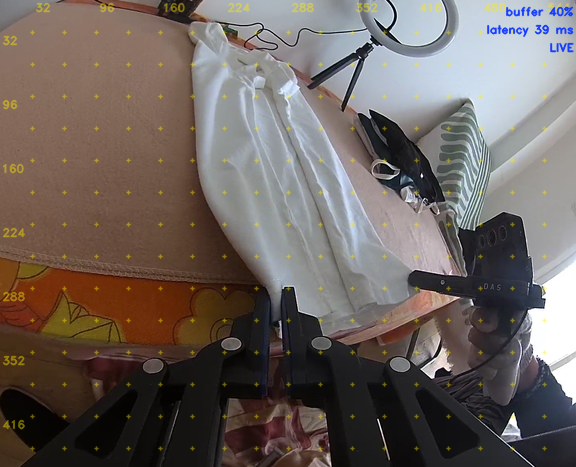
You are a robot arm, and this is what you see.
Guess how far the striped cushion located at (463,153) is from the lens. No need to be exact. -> approximately 30 inches
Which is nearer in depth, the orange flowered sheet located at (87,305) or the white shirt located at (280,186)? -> the orange flowered sheet
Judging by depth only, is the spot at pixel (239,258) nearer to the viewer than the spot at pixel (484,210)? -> yes
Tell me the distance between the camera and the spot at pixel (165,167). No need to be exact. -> approximately 7 inches
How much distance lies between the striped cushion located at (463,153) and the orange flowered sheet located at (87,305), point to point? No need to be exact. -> approximately 43 inches
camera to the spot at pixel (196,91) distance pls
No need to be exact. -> approximately 9 inches
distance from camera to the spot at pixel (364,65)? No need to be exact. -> approximately 24 inches
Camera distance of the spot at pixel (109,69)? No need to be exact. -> approximately 7 inches
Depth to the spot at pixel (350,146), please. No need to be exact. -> approximately 19 inches
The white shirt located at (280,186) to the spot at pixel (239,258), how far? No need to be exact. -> approximately 4 inches
